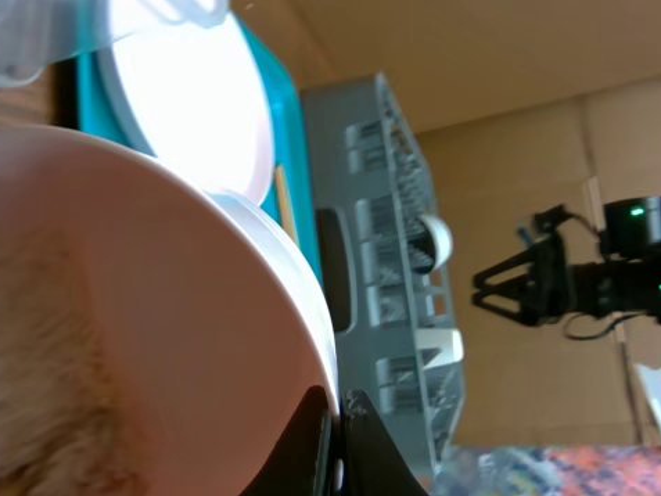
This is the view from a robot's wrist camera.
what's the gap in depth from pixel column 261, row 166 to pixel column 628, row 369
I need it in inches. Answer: 24.5 inches
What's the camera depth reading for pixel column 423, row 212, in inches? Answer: 33.4 inches
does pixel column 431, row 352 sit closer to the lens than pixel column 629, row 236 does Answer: no
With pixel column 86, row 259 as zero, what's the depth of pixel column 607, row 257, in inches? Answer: 15.4 inches
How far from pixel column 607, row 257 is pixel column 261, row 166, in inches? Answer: 15.8 inches
